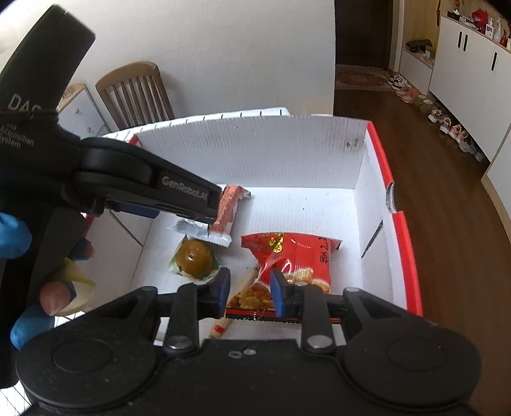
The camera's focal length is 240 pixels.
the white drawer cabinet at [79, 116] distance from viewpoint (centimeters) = 91
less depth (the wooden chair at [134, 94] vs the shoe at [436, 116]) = wooden chair
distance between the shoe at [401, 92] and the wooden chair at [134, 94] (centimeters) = 224
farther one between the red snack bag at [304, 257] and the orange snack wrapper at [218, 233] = orange snack wrapper
